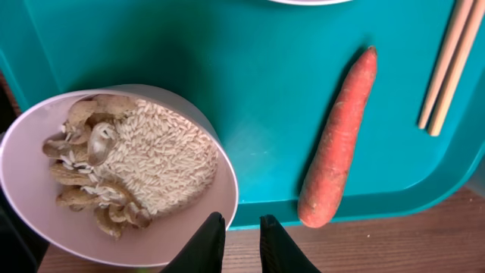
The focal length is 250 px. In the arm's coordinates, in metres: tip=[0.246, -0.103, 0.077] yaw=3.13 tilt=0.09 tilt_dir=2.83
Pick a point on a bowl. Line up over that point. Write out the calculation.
Bowl: pixel (147, 247)
Spot straight below the gripper: (232, 129)
Offset right in the image ~ -0.059 m
Offset up in the image ~ -0.067 m
Image right, in the arm's axes = (cos(yaw), sin(yaw)) = (cos(3.13), sin(3.13)) = (-1.000, 0.012)
Image up, in the arm's axes = (-sin(yaw), cos(yaw)) = (-0.012, -1.000)
Move = offset right * image right + offset up * image up = -0.059 * (-1.000, 0.012) + (-0.067) * (-0.012, -1.000) = (0.060, 0.066) m
New position = tip + move = (0.246, -0.103) + (0.060, 0.066) = (0.306, -0.037) m
Distance to move = sqrt(0.060**2 + 0.066**2) = 0.089 m
Already lined up (within 0.02 m)? 0.089 >= 0.02, so no
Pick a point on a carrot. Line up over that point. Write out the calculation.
Carrot: pixel (323, 184)
Spot straight below the gripper: (232, 129)
Offset right in the image ~ 0.061 m
Offset up in the image ~ -0.031 m
Image right, in the arm's axes = (cos(yaw), sin(yaw)) = (cos(3.13), sin(3.13)) = (-1.000, 0.012)
Image up, in the arm's axes = (-sin(yaw), cos(yaw)) = (-0.012, -1.000)
Move = offset right * image right + offset up * image up = 0.061 * (-1.000, 0.012) + (-0.031) * (-0.012, -1.000) = (-0.061, 0.032) m
New position = tip + move = (0.246, -0.103) + (-0.061, 0.032) = (0.185, -0.071) m
Distance to move = sqrt((-0.061)**2 + 0.032**2) = 0.069 m
Already lined up (within 0.02 m)? 0.069 >= 0.02, so no
